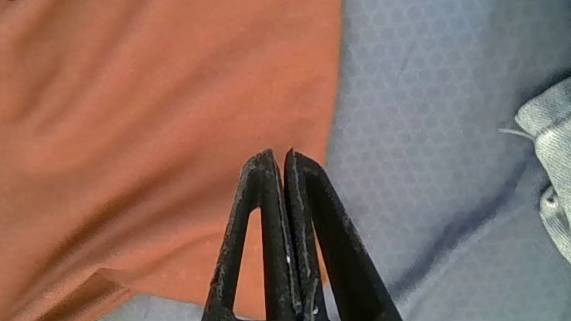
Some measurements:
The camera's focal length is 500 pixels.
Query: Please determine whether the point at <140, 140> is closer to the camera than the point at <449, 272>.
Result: Yes.
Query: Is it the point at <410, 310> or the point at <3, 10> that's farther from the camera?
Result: point at <410, 310>
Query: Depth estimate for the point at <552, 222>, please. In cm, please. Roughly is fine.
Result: 26
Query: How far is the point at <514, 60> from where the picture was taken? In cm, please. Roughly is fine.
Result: 24
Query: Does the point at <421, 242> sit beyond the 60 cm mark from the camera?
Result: No.
